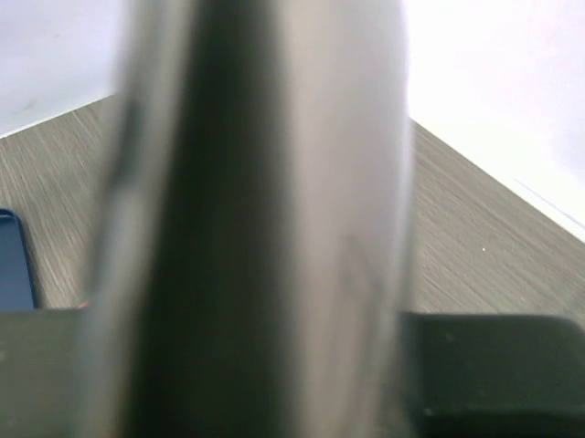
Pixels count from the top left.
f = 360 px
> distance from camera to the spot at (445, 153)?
approx. 42.9 cm
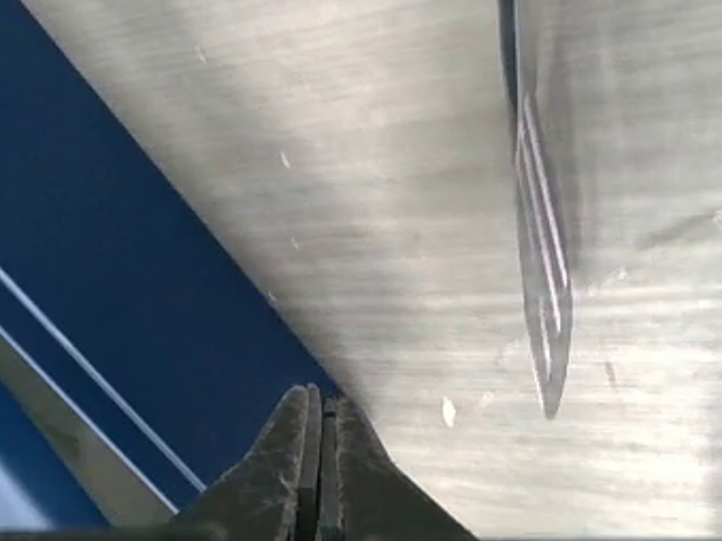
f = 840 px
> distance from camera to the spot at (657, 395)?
approx. 18.8 cm
